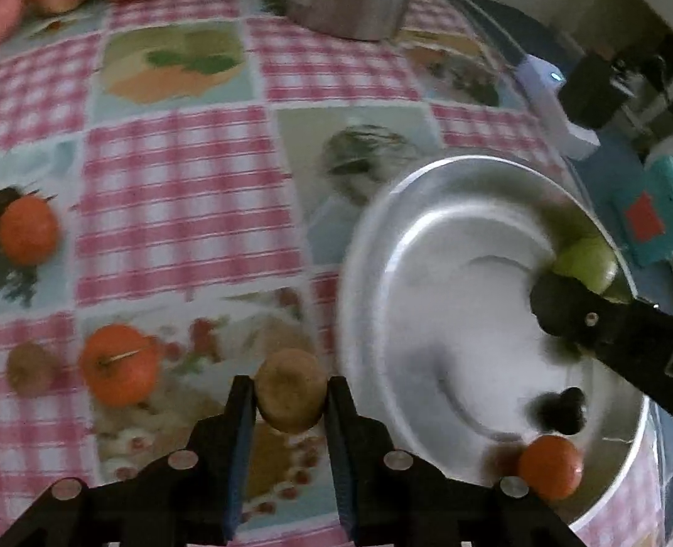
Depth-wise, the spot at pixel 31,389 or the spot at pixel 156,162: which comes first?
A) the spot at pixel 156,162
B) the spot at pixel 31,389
B)
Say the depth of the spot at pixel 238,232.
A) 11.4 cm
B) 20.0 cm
B)
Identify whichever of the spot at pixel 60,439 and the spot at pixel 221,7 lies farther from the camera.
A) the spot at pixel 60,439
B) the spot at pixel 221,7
B)
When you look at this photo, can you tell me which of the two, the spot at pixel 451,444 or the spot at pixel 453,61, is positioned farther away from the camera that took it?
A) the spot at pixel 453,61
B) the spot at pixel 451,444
A)
